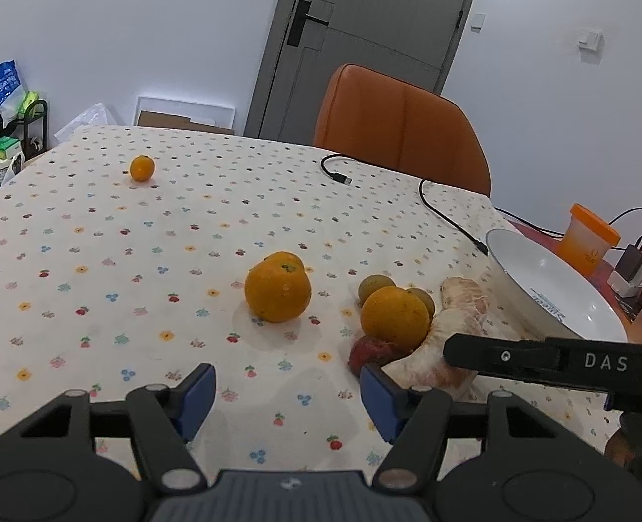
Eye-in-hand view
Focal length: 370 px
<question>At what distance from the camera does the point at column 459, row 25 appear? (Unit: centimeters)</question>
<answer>144.1 cm.</answer>
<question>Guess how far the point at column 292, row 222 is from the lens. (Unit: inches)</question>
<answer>12.7 in.</answer>
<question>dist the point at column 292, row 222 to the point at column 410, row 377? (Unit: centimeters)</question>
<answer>18.5 cm.</answer>
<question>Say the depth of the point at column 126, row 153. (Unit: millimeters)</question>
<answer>356 mm.</answer>
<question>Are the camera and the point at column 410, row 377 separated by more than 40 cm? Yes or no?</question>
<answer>No.</answer>
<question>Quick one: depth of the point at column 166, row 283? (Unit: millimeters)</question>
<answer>210 mm.</answer>
